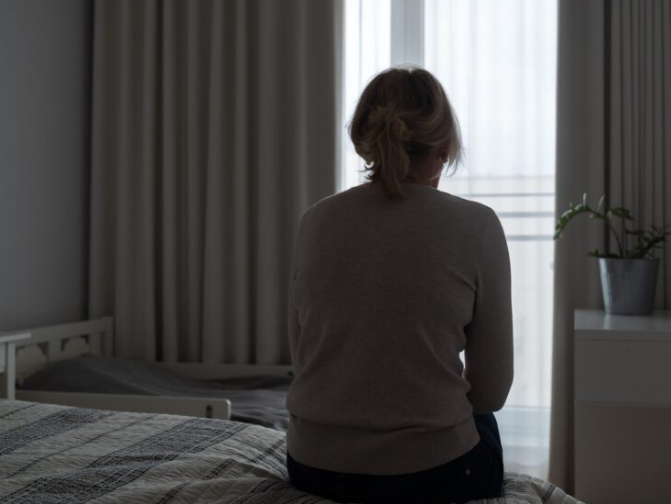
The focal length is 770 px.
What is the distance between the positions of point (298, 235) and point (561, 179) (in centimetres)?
196

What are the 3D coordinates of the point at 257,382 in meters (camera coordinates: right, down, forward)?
(-0.33, 0.55, 3.29)

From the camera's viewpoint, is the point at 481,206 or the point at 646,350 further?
the point at 646,350

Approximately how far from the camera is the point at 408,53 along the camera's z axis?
3.38 meters

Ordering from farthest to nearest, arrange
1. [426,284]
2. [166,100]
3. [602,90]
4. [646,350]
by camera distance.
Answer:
[166,100], [602,90], [646,350], [426,284]

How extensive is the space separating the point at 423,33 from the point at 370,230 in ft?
7.57

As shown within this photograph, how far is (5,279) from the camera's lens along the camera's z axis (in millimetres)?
3228

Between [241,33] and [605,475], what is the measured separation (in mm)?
2385

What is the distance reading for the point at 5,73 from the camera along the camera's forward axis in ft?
10.6

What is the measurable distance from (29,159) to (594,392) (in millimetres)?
2477

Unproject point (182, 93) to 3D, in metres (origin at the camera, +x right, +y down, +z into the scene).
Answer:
(-0.71, -0.74, 3.62)

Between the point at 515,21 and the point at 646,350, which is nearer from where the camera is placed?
the point at 646,350

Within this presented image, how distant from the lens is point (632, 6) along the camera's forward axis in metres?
3.00

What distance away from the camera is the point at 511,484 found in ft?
4.35

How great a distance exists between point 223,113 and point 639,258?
193cm

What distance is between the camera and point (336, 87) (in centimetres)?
337

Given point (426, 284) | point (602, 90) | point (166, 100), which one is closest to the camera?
point (426, 284)

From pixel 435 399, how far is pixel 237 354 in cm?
238

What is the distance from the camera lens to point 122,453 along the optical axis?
1474mm

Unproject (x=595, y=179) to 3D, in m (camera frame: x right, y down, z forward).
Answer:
(1.04, -0.29, 3.03)

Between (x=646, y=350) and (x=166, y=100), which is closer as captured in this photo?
(x=646, y=350)

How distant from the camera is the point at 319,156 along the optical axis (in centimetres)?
341

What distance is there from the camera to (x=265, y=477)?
1.38 metres
